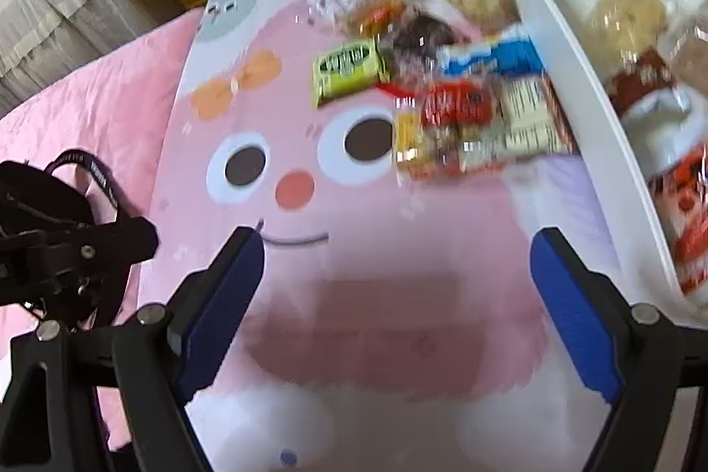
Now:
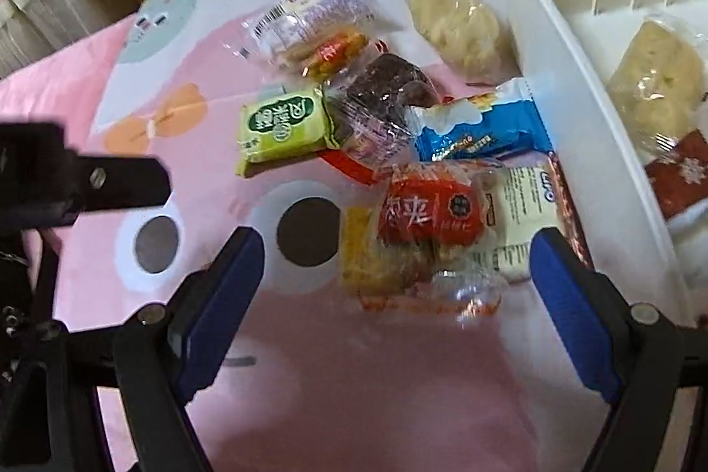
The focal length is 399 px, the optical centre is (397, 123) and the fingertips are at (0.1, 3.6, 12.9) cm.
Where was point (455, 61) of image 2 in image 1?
[470, 14]
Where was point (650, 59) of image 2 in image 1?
[616, 4]
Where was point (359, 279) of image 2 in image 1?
[408, 160]
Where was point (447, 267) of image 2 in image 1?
[469, 139]
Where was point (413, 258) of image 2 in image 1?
[445, 137]
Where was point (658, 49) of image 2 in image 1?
out of view
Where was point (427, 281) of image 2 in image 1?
[456, 150]
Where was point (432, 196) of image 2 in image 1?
[456, 95]
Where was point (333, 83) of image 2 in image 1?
[382, 37]
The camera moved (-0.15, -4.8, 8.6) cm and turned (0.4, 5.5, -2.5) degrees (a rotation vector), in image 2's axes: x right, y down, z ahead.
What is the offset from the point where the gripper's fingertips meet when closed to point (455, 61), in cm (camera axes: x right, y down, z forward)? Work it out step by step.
In image 1: (470, 14)
Lens distortion: too large to triangulate
Estimated depth ≈ 23.6 cm
Right of the camera = (x − centre x) × depth / focal length = (455 − 397) × 23.6 / 399 = 3.4 cm
Down from the camera = (y − centre y) × depth / focal length = (61 − 123) × 23.6 / 399 = -3.7 cm
Offset = (right, down, depth) − fingertips = (3.4, -3.7, 23.6) − (0.1, 3.6, 12.9) = (3.3, -7.3, 10.7) cm
Between the fingers? no
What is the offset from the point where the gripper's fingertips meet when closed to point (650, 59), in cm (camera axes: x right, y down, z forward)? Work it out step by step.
In image 1: (616, 4)
Lens distortion: large, but it has little effect on this depth
Without the rotation = (616, 4) rotated by (-0.4, -5.5, 2.5) degrees = (573, 21)
Shift in x = 573 − 650 = -77 px
Pixels from centre = 573 − 397 = 176 px
Depth = (focal length × move right − pixels from centre × move ahead) / shift = (399 × (-0.15) − 176 × 8.6) / (-77) = (-59.85 − 1513.6) / (-77) = -1573.45 / (-77) = 20.4 cm
Right of the camera ≈ 15.3 cm
Down from the camera ≈ -3.9 cm
Offset = (right, down, depth) − fingertips = (15.3, -3.9, 20.4) − (0.1, 3.6, 12.9) = (15.2, -7.5, 7.5) cm
Between the fingers? no
